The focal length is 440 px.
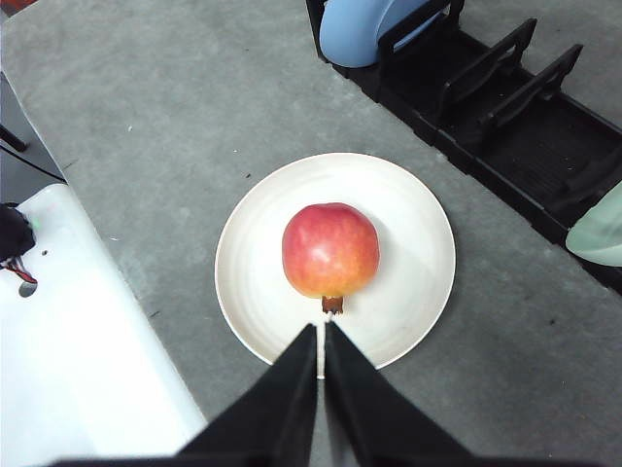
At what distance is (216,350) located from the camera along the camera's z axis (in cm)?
37.1

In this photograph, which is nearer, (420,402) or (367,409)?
(367,409)

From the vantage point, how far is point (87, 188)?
0.476m

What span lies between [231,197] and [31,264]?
212 mm

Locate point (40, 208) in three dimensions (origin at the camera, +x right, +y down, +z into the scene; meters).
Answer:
(-0.300, -0.025, 0.475)

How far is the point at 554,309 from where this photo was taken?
341 mm

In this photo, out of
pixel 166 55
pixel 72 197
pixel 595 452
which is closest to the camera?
pixel 595 452

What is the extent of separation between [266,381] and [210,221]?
357 millimetres

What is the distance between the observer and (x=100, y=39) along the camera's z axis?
1.930 feet

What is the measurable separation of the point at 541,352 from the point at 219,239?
0.948 ft

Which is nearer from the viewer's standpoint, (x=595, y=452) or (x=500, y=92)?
(x=595, y=452)

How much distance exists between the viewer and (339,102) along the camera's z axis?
0.471 m

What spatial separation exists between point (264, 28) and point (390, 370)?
1.405 feet

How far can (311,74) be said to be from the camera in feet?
1.629

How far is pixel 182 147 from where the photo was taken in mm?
480

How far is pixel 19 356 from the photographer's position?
1.311 feet

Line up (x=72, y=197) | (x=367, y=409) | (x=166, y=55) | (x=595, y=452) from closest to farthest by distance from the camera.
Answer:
(x=367, y=409), (x=595, y=452), (x=72, y=197), (x=166, y=55)

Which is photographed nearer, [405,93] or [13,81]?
[405,93]

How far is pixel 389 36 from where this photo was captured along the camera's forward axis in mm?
395

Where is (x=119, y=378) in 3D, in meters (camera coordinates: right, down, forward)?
(-0.170, 0.124, 0.375)

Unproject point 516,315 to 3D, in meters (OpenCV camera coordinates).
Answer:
(0.154, 0.065, 0.344)

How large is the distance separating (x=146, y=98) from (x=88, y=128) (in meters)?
0.075

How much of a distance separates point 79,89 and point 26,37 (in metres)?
0.168
